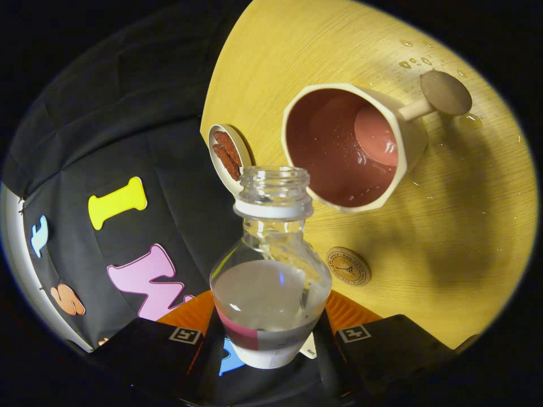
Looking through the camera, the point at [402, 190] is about 17.4 cm away.
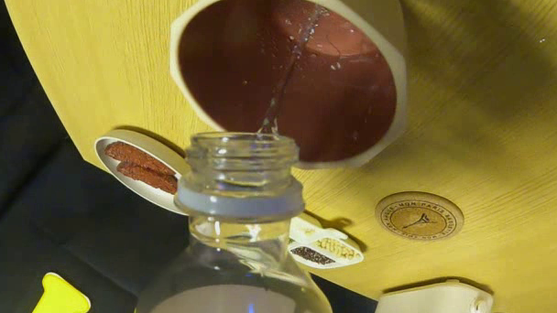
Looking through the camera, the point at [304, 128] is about 15.2 cm away.
